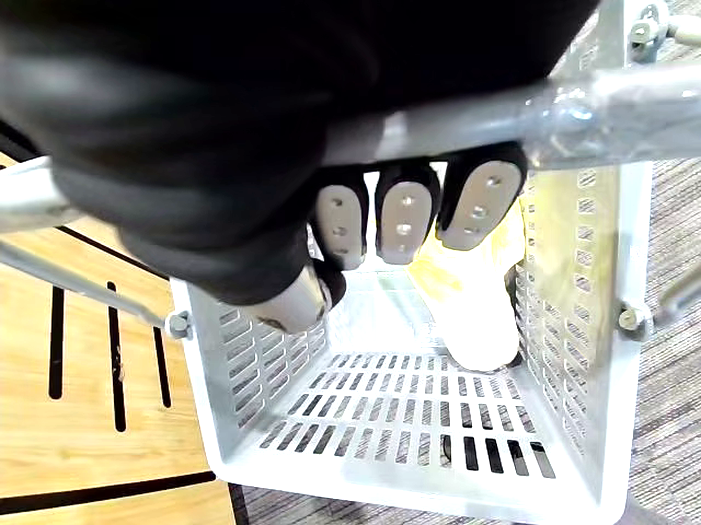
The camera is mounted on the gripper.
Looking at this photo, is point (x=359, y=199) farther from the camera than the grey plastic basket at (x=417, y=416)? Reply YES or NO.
NO

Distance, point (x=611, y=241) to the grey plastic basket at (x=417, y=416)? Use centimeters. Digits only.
20.0

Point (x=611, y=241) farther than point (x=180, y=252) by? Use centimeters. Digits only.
9.5

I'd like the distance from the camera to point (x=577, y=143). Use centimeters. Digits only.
6.5

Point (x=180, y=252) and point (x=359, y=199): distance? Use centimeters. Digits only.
4.2

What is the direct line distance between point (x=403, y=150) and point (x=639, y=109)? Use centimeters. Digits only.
4.2

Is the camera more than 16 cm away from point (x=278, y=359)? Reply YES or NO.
YES

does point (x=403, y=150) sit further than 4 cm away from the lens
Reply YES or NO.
YES

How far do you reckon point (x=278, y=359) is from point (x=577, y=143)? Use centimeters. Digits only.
29.7

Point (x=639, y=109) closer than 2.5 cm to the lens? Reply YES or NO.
NO

